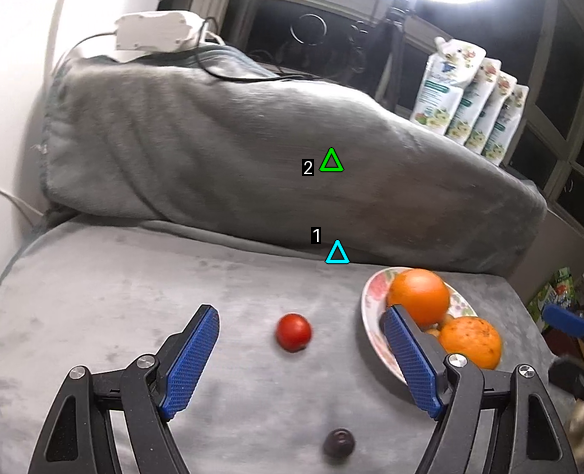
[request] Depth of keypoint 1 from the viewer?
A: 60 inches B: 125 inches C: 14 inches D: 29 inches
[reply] C: 14 inches
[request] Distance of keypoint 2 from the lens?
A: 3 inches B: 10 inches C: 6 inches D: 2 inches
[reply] B: 10 inches
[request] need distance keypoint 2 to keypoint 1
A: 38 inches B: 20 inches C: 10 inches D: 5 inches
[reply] D: 5 inches
